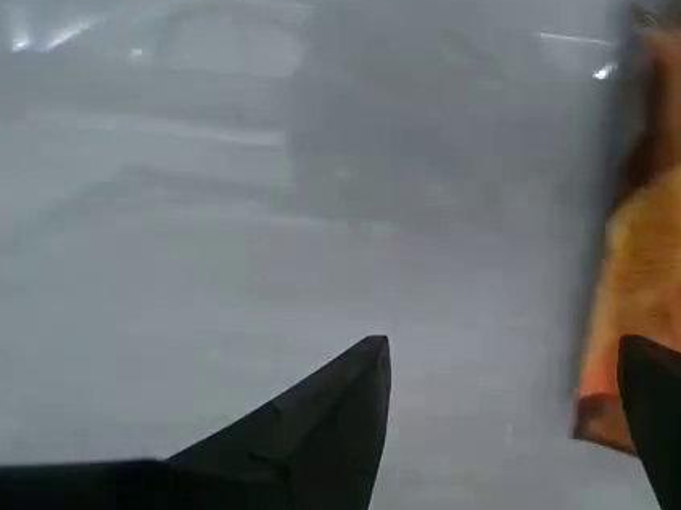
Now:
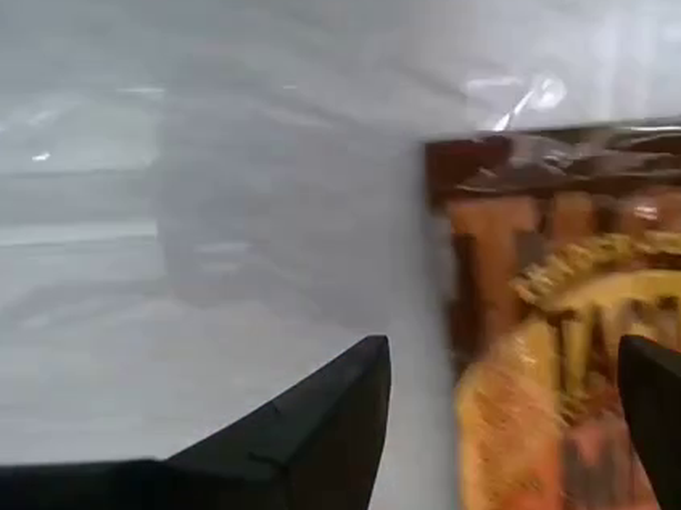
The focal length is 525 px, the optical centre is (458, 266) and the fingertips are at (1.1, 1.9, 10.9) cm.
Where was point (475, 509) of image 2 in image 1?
[600, 333]
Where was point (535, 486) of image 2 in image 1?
[665, 319]
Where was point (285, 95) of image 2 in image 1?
out of view
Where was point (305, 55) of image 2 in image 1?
out of view
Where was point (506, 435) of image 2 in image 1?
[649, 264]
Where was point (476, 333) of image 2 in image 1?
[646, 161]
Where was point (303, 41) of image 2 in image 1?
out of view
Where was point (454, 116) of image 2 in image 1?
out of view
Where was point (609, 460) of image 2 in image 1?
out of view
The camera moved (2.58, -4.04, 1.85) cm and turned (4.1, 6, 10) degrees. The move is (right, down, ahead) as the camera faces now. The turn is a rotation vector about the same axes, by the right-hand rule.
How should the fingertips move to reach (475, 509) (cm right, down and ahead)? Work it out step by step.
Match in image 1: (600, 333)
Lens distortion: small
Corrected for the turn = (600, 333) rotated by (-4.1, -6, -10) degrees = (556, 349)
Parallax in y = 349 − 509 = -160 px
Pixels from centre = 349 − 266 = 83 px
Depth = (focal length × move down − pixels from centre × move ahead) ÷ parallax = (525 × (-4.04) − 83 × 1.85) ÷ (-160) = (-2121 − 153.55) ÷ (-160) = -2274.55 ÷ (-160) = 14.2 cm
Right of the camera = (x − centre x) × depth ÷ focal length = (475 − 458) × 14.2 ÷ 525 = 0.5 cm
Down from the camera = (y − centre y) × depth ÷ focal length = (509 − 266) × 14.2 ÷ 525 = 6.6 cm
From the fingertips = (right, down, depth) − fingertips = (0.5, 6.6, 14.2) − (1.1, 1.9, 10.9) = (-0.6, 4.7, 3.3) cm
Is that point where the fingertips would close? no
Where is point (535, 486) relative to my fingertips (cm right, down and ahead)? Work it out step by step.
Match in image 1: (665, 319)
Lens distortion: small
Corrected for the turn = (665, 319) rotated by (-4.1, -6, -10) degrees = (614, 323)
Parallax in y = 323 − 486 = -163 px
Pixels from centre = 323 − 266 = 57 px
Depth = (focal length × move down − pixels from centre × move ahead) ÷ parallax = (525 × (-4.04) − 57 × 1.85) ÷ (-163) = (-2121 − 105.45) ÷ (-163) = -2226.45 ÷ (-163) = 13.7 cm
Right of the camera = (x − centre x) × depth ÷ focal length = (535 − 458) × 13.7 ÷ 525 = 2.0 cm
Down from the camera = (y − centre y) × depth ÷ focal length = (486 − 266) × 13.7 ÷ 525 = 5.7 cm
From the fingertips = (right, down, depth) − fingertips = (2.0, 5.7, 13.7) − (1.1, 1.9, 10.9) = (0.9, 3.8, 2.8) cm
Is that point where the fingertips would close? no
